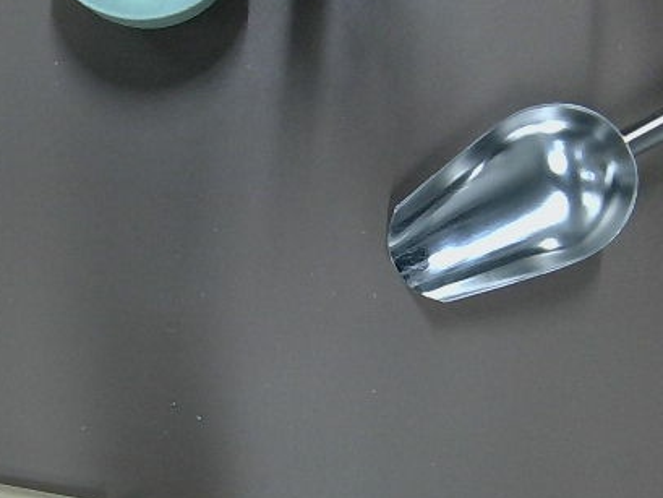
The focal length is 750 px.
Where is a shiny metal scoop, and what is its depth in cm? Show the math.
Position in the image: (537, 195)
Edge pixels: (543, 106), (597, 250)
Size in the image = sqrt((597 - 543)^2 + (250 - 106)^2) = 154 px
Physical size: about 9.4 cm
Distance from the camera = focal length * physical size / size in the image = 750 * 9.4 / 154 = 45.8 cm
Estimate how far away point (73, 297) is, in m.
0.514
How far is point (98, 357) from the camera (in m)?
0.512
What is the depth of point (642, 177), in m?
0.487
